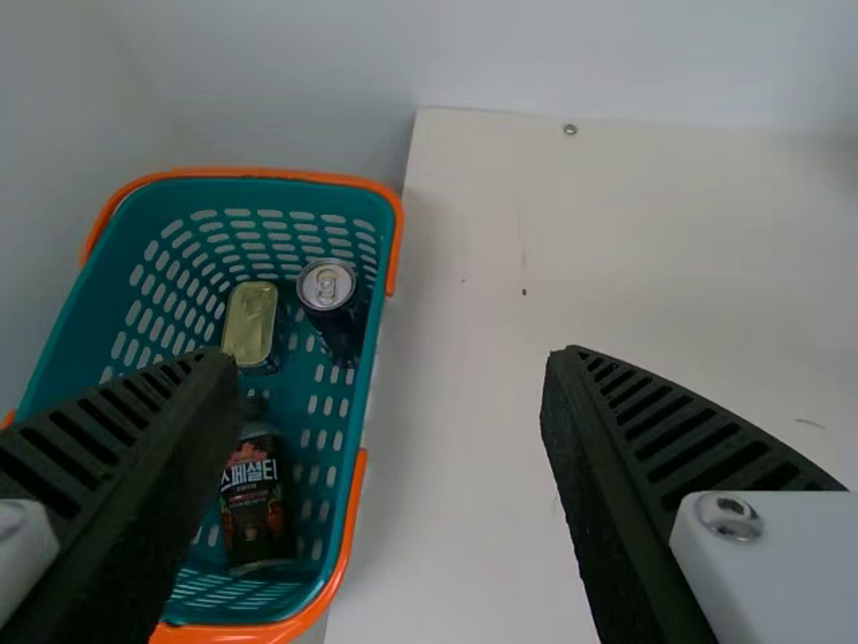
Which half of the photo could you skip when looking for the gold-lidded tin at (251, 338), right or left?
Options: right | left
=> right
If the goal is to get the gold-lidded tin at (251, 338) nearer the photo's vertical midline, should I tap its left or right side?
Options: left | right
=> left
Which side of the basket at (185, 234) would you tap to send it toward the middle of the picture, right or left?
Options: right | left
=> left
